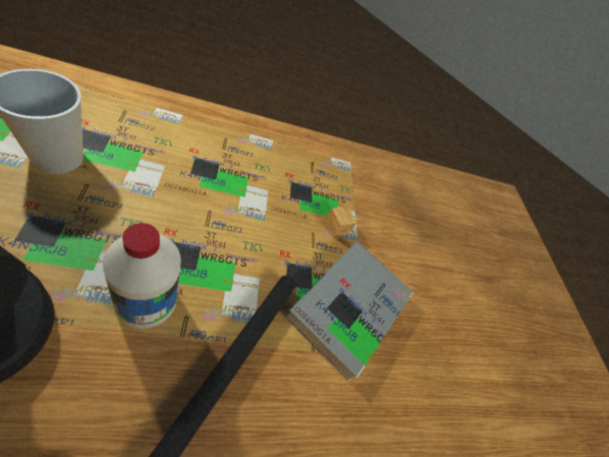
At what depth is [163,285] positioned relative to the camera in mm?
325

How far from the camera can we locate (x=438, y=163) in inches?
78.13

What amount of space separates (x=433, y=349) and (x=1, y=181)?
643mm

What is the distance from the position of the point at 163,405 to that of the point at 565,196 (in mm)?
2780

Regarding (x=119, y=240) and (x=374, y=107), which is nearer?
(x=119, y=240)

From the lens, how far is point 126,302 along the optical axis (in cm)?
33.3

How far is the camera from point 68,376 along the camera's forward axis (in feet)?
1.136

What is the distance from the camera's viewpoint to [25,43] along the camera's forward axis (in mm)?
1407

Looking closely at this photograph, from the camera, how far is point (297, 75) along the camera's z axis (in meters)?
1.988

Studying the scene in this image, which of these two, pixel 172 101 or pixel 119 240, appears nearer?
pixel 119 240

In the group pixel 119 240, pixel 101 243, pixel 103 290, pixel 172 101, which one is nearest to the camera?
pixel 119 240

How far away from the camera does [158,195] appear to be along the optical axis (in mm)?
500

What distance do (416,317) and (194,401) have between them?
351 mm

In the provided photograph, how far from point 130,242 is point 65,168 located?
26.5 centimetres

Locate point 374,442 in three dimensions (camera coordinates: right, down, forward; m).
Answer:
(0.086, 0.263, 0.411)

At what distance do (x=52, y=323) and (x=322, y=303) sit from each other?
313mm

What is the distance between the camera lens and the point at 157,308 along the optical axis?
1.179 feet

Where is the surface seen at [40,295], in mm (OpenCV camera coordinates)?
(-273, 69, 347)

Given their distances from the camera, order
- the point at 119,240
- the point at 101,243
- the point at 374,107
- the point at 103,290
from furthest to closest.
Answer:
1. the point at 374,107
2. the point at 101,243
3. the point at 103,290
4. the point at 119,240

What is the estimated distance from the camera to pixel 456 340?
1.771 feet

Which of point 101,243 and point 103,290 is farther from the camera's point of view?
point 101,243

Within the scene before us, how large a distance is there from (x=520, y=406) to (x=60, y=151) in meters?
0.749

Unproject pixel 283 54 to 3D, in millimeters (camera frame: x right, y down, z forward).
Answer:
(-128, -1068, 2067)
